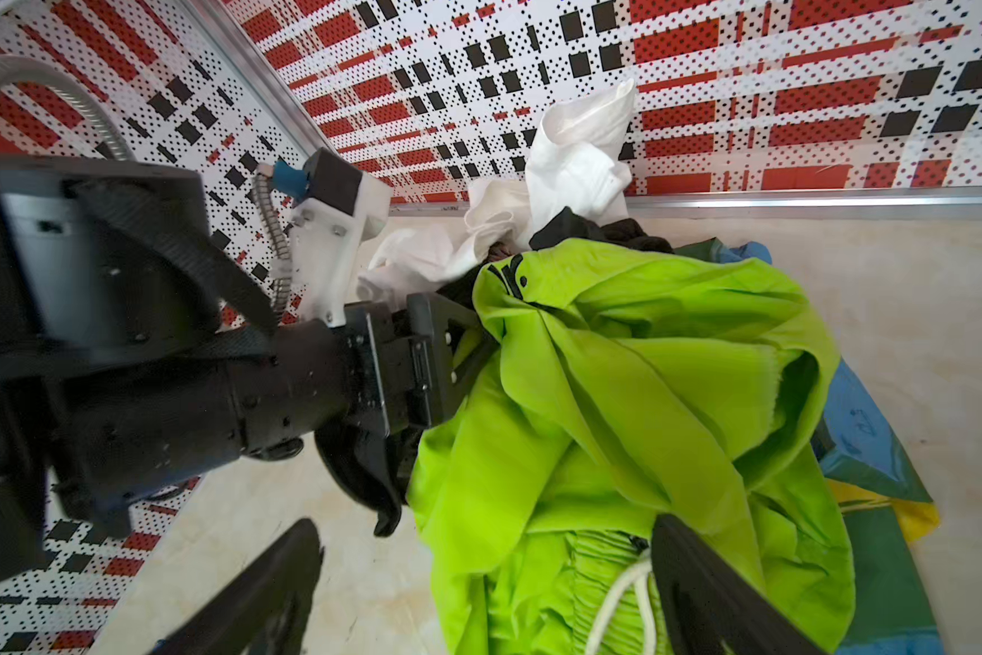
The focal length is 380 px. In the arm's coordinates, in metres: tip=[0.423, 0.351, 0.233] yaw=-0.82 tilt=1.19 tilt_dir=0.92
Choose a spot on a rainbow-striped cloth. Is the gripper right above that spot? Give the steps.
Rainbow-striped cloth: at (863, 452)
Where the gripper would land: (590, 600)
Error right in the image ~ 0.165 m
Error up in the image ~ 0.065 m
Image right, in the arm's axes = (cos(yaw), sin(yaw)) = (cos(-0.82), sin(-0.82)) = (0.682, -0.731)
Image up, in the arm's axes = (-sin(yaw), cos(yaw)) = (0.731, 0.682)
Move = error right * image right + error up * image up = 0.165 * (0.682, -0.731) + 0.065 * (0.731, 0.682) = (0.160, -0.076) m
Goal = tip + move = (0.423, 0.351) + (0.160, -0.076) = (0.583, 0.275) m
Length of the move = sqrt(0.160**2 + (-0.076)**2) = 0.177 m
Lined up (within 0.02 m)? 0.177 >= 0.02, so no
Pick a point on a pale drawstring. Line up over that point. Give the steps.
Pale drawstring: at (608, 605)
Where the gripper would land: (590, 600)
Error right in the image ~ 0.009 m
Error up in the image ~ -0.003 m
Image right, in the arm's axes = (cos(yaw), sin(yaw)) = (cos(-0.82), sin(-0.82)) = (0.682, -0.731)
Image up, in the arm's axes = (-sin(yaw), cos(yaw)) = (0.731, 0.682)
Move = error right * image right + error up * image up = 0.009 * (0.682, -0.731) + (-0.003) * (0.731, 0.682) = (0.004, -0.009) m
Goal = tip + move = (0.423, 0.351) + (0.004, -0.009) = (0.427, 0.342) m
Length of the move = sqrt(0.004**2 + (-0.009)**2) = 0.010 m
Lined up to begin with (within 0.02 m)? 0.010 < 0.02, so yes
